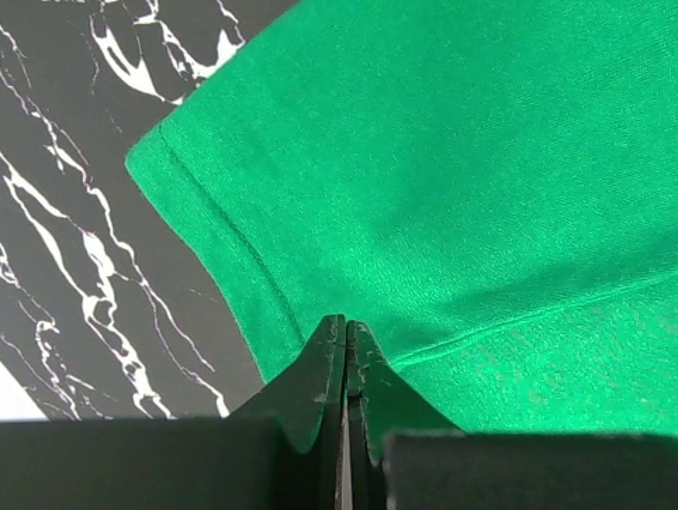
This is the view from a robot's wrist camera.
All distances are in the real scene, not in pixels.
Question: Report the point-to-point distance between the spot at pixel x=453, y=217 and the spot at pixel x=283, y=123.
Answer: 5.7 centimetres.

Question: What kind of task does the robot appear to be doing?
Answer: Handling or folding fabric

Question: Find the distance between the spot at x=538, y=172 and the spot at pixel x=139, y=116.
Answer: 13.2 centimetres.

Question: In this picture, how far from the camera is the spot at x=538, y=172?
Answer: 14.1 centimetres.

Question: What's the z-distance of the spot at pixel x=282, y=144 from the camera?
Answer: 16.8 centimetres.

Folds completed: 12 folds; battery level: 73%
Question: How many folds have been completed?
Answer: 12 folds

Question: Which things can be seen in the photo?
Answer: A green piece of fabric, a black surface with white marble-like veins, and a dark gripper.

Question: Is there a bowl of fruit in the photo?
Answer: No

